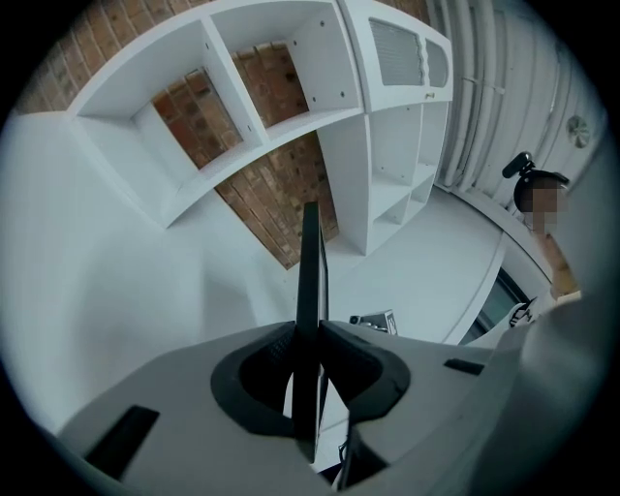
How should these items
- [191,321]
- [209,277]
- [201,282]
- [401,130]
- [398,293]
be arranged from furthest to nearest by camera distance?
[398,293]
[401,130]
[209,277]
[201,282]
[191,321]

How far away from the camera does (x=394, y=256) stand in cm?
89.1

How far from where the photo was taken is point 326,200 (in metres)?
0.672

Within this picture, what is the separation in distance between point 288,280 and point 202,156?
76.7 cm

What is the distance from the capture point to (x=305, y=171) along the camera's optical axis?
531mm

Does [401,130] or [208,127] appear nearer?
[208,127]

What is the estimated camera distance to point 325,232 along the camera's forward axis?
83.5cm

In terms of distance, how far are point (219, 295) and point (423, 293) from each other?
1067 mm

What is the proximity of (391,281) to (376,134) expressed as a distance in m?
0.783

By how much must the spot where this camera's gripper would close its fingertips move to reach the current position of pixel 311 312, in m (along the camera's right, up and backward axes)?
(-0.007, 0.006, 0.008)

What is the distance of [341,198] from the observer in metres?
0.609

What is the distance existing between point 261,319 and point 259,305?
60 millimetres

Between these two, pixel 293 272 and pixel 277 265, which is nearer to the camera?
pixel 277 265

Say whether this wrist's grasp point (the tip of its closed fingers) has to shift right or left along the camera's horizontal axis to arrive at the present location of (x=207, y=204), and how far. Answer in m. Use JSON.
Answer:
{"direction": "left", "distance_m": 0.345}

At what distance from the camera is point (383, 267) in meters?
0.864

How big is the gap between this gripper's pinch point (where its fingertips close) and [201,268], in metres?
0.306

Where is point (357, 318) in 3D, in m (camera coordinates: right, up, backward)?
(0.102, -0.149, -0.283)

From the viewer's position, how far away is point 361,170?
1.325 feet

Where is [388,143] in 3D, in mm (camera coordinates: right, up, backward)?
(344, 452, -512)

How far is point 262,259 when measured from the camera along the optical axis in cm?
67.4

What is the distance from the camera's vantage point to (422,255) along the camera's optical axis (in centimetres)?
85.9

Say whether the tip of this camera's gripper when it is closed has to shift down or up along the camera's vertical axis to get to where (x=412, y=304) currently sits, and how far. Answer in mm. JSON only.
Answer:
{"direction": "down", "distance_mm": 291}

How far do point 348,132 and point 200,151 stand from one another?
0.430 meters

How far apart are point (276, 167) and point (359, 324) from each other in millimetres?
531

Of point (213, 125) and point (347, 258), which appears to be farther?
point (347, 258)

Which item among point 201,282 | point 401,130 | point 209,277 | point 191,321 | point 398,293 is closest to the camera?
point 191,321

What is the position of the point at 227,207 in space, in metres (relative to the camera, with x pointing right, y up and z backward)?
(-0.327, 0.159, -0.526)
